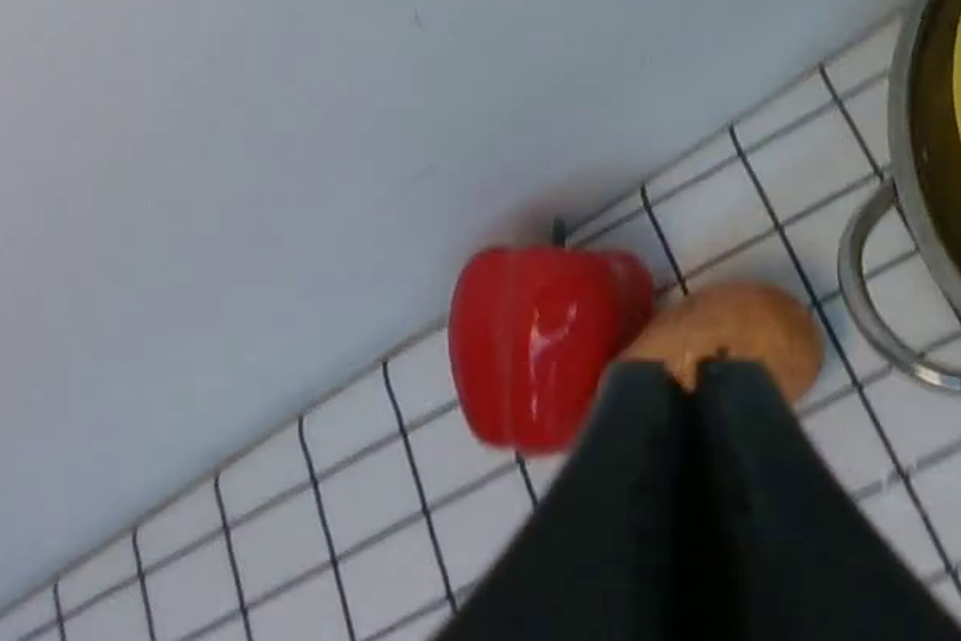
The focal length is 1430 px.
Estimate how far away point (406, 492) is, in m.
0.62
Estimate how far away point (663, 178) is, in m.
0.62
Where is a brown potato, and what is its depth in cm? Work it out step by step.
Position in the image: (749, 327)
Opposite edges: (649, 324), (822, 348)
Size in pixels = sqrt((822 - 649)^2 + (348 - 324)^2) = 175 px
Actual size ≈ 6.5 cm
Distance = focal length * actual size / size in pixels = 1430 * 6.5 / 175 = 53.1 cm
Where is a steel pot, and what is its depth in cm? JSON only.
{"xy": [923, 161], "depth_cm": 50.7}
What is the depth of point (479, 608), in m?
0.08
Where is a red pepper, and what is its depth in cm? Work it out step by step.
Position in the image: (535, 341)
Opposite edges: (537, 455), (559, 244)
Size in pixels = sqrt((559 - 537)^2 + (455 - 244)^2) = 212 px
Actual size ≈ 8.5 cm
Distance = focal length * actual size / size in pixels = 1430 * 8.5 / 212 = 57.3 cm
